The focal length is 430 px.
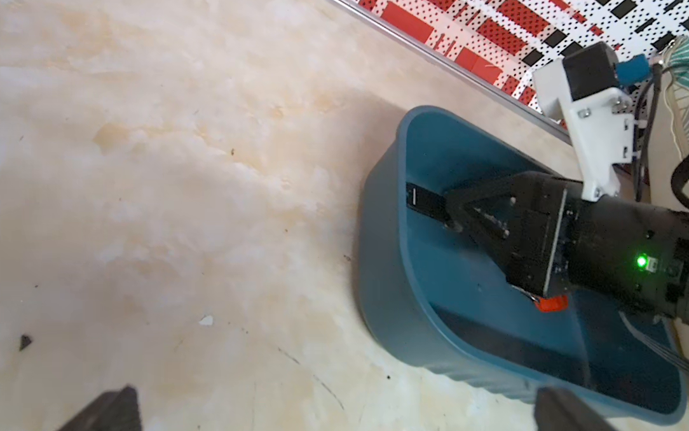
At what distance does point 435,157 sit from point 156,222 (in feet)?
0.67

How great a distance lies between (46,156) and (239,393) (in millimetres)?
150

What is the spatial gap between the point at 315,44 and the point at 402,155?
169 millimetres

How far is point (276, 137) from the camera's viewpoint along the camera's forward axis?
30.2 centimetres

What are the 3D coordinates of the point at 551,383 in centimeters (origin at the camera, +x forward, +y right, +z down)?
(24.5, 11.1, 8.3)

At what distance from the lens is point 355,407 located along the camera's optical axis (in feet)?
0.82

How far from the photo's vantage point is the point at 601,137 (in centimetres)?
26.1

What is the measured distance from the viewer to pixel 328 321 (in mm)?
263

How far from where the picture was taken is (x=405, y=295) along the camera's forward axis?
226mm

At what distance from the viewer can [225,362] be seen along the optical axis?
8.72 inches

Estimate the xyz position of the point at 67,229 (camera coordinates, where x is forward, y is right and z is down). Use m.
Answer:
(0.207, -0.136, 0.006)

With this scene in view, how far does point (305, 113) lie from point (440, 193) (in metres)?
0.13

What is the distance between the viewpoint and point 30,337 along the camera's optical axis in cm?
18.3

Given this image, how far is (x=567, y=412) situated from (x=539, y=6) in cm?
51.4

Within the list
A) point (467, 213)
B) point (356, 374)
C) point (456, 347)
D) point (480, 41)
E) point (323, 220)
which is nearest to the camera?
point (456, 347)

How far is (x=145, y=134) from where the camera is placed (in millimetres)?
249

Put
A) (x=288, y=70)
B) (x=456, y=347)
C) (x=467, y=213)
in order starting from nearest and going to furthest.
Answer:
(x=456, y=347)
(x=467, y=213)
(x=288, y=70)

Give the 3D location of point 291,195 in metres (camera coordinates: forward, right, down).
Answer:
(0.287, -0.036, -0.014)

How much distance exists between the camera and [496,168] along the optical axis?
343 mm

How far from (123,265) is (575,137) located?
26.8cm

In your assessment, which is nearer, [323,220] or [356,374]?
[356,374]

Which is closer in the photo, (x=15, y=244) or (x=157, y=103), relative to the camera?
(x=15, y=244)

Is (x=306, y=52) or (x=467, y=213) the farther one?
(x=306, y=52)
